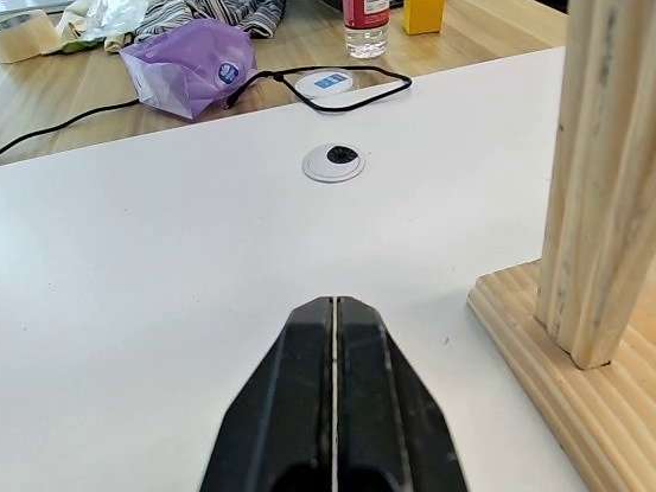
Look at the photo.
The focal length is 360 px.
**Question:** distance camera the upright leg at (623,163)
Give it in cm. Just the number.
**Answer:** 11.4

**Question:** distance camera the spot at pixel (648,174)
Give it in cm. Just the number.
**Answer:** 11.1

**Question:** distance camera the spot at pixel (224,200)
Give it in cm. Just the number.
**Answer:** 33.3

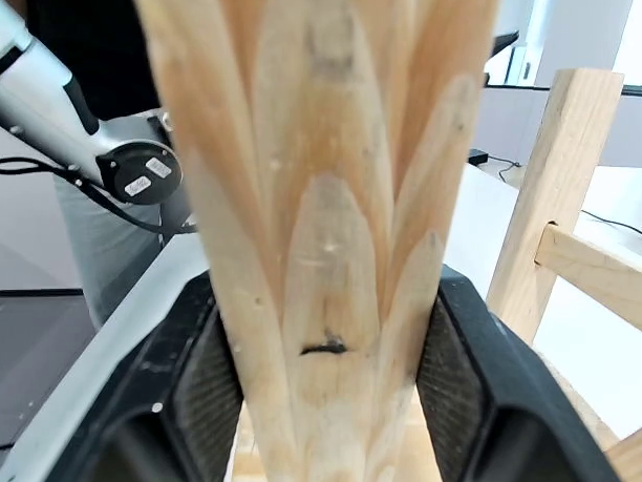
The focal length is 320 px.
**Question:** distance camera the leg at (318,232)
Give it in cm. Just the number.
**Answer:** 5.5

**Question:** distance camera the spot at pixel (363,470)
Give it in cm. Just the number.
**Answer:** 8.3

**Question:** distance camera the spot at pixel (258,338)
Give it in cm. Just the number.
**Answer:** 6.4

